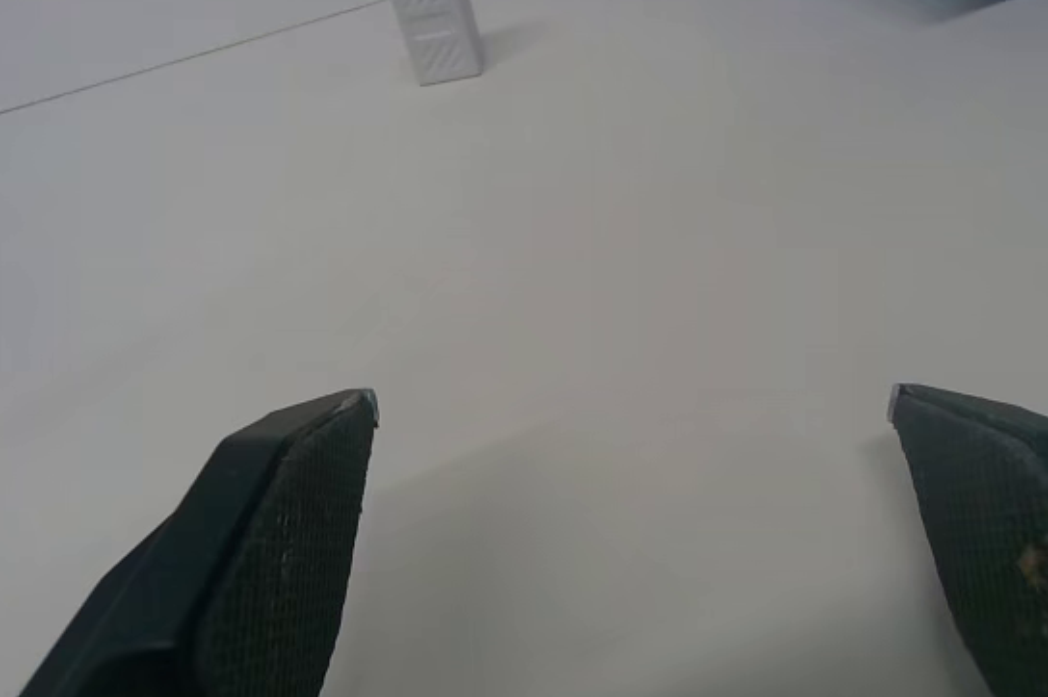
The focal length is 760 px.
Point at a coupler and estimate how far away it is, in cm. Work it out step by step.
Location: (434, 12)
Opposite edges: (398, 22), (470, 3)
Apparent span = sqrt((470 - 398)^2 + (22 - 3)^2) = 74 px
Actual span ≈ 2.2 cm
Depth = focal length * actual span / apparent span = 760 * 2.2 / 74 = 22.6 cm
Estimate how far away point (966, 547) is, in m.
0.081
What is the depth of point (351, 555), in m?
0.088
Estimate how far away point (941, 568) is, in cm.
8.6
